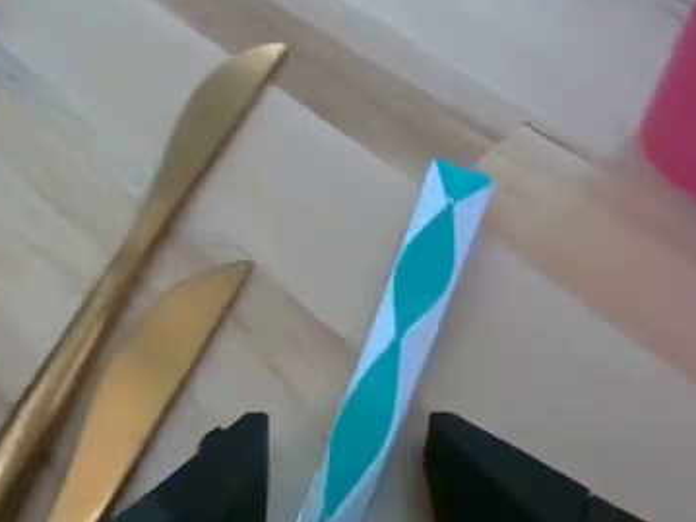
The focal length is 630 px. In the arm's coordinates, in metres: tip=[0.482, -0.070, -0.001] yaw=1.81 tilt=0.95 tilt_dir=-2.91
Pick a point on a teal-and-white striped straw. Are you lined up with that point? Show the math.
Teal-and-white striped straw: at (390, 369)
Going straight down, the gripper lands at: (350, 444)
Error right in the image: about 0.008 m
Error up in the image: about 0.015 m
Image right, in the arm's axes = (cos(yaw), sin(yaw)) = (cos(1.81), sin(1.81)) = (-0.237, 0.972)
Image up, in the arm's axes = (-sin(yaw), cos(yaw)) = (-0.972, -0.237)
Move = error right * image right + error up * image up = 0.008 * (-0.237, 0.972) + 0.015 * (-0.972, -0.237) = (-0.016, 0.004) m
New position = tip + move = (0.482, -0.070) + (-0.016, 0.004) = (0.466, -0.066) m
Length of the move = sqrt((-0.016)^2 + 0.004^2) = 0.016 m
Lined up (within 0.02 m)? 0.016 < 0.02, so yes
